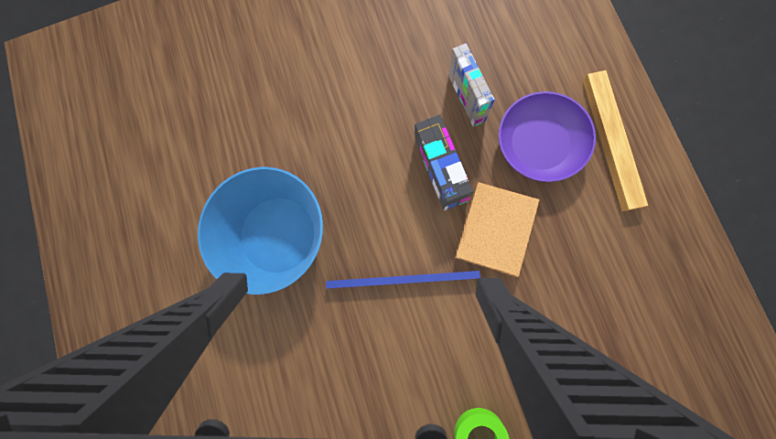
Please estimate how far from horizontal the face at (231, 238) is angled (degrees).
Approx. 67 deg
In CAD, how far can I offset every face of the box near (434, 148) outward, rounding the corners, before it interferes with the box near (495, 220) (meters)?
Approx. 0.004m
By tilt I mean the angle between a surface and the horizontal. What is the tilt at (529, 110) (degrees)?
Approx. 36 deg
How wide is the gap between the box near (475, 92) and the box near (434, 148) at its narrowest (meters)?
Approx. 0.042m
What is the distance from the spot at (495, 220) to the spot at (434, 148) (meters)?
Approx. 0.110m
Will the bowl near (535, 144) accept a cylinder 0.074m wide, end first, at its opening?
Yes
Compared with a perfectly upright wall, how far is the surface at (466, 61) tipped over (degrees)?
Approx. 89 deg
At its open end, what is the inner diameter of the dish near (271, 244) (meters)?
Approx. 0.136m
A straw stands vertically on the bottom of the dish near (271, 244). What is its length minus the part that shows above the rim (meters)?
Approx. 0.055m
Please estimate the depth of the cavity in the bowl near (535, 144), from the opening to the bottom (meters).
Approx. 0.021m
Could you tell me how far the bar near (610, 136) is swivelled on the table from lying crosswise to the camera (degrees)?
Approx. 79 deg
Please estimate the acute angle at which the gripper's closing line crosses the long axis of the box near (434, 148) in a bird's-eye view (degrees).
Approx. 68 deg
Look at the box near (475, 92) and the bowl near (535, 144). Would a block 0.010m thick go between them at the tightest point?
Yes
